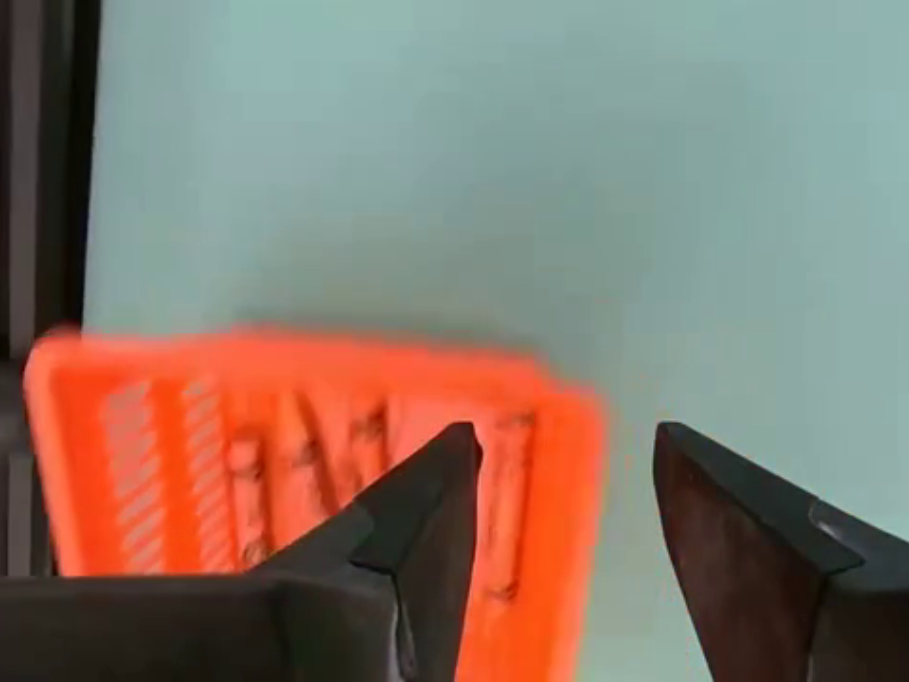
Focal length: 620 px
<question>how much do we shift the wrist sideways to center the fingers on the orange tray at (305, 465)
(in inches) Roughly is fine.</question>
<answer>left by 3in</answer>
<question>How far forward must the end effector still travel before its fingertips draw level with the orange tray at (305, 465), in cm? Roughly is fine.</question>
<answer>5cm</answer>
